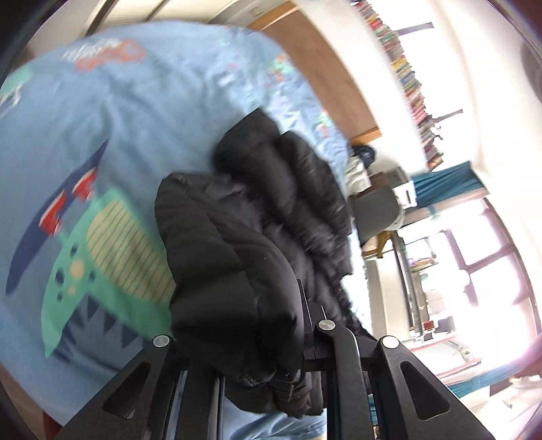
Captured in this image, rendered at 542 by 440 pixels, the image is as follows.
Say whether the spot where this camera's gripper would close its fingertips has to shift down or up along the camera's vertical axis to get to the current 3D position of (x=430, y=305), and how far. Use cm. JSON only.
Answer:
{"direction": "down", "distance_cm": 79.2}

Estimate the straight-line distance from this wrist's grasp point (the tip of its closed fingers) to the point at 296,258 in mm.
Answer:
265

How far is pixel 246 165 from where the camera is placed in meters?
0.353

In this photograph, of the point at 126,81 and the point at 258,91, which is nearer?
the point at 126,81

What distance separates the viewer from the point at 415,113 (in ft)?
5.361

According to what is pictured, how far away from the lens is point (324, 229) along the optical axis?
1.476 ft

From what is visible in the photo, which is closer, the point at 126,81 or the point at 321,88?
the point at 126,81

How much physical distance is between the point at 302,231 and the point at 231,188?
171 mm

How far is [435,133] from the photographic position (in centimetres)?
177.7

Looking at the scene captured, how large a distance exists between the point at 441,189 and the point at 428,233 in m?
0.685

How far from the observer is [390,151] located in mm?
2059

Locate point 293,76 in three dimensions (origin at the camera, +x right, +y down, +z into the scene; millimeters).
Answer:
(141, -1195, 1285)

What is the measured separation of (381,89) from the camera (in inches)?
59.98

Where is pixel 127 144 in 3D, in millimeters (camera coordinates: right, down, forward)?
(-221, -129, 233)

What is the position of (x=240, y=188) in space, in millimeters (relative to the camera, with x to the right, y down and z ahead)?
(-58, -71, 345)

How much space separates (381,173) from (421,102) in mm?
1070

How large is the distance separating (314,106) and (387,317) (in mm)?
2341

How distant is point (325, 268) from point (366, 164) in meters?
1.976

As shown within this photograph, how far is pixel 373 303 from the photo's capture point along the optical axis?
2172 mm

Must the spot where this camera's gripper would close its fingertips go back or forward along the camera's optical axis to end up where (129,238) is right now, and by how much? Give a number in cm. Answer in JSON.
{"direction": "forward", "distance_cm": 8.2}

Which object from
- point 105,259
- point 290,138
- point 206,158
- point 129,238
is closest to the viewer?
point 105,259

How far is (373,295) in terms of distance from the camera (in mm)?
2228

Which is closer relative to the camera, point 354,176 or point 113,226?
point 113,226

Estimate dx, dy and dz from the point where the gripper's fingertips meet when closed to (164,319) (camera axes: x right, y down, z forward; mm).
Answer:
(-137, 77, 84)

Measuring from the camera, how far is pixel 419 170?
2.185 metres

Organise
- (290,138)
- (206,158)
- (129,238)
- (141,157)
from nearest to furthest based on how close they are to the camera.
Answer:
(129,238)
(141,157)
(206,158)
(290,138)
